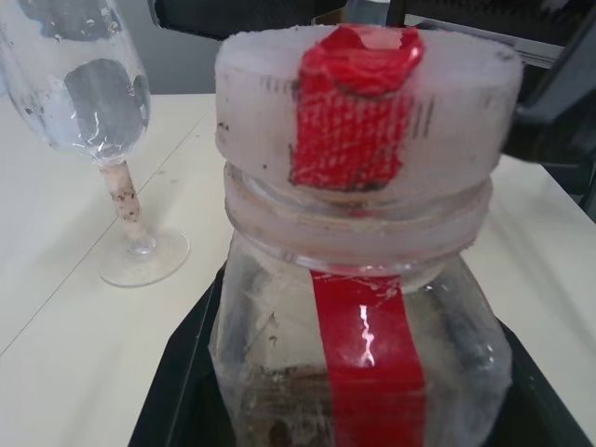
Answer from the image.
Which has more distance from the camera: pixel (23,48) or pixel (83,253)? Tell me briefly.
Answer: My answer is pixel (83,253).
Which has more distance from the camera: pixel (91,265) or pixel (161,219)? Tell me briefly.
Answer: My answer is pixel (161,219).
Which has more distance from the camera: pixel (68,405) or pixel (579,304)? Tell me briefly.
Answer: My answer is pixel (579,304).
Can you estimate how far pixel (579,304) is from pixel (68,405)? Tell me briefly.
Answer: It comes to 30.2 centimetres.
